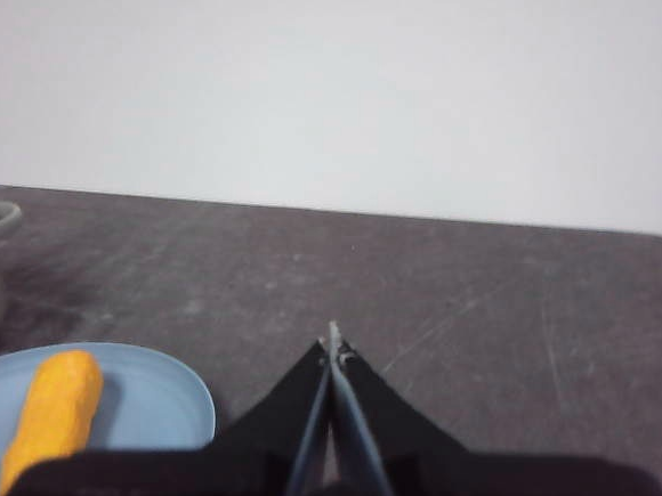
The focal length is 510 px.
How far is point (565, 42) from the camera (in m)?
0.654
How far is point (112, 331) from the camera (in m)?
0.448
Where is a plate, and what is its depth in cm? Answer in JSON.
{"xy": [152, 403], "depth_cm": 35.7}
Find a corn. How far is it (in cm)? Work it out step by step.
Position in the image: (55, 420)
Edges: (19, 418), (86, 443)
Size in the image = √((86 - 19)² + (443 - 418)²) = 72 px
Physical size ≈ 4.0 cm
Distance from the camera = focal length · physical size / size in the image = 510 · 4.0 / 72 = 28.3 cm
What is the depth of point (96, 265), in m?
0.567
